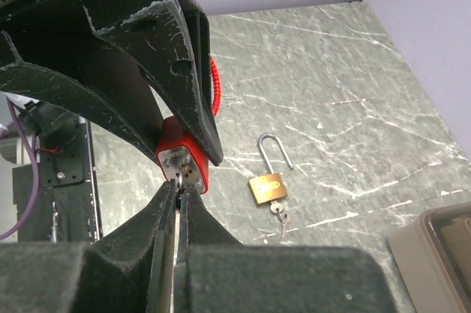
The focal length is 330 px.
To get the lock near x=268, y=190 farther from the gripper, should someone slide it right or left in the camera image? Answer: Right
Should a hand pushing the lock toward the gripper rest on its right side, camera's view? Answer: Yes
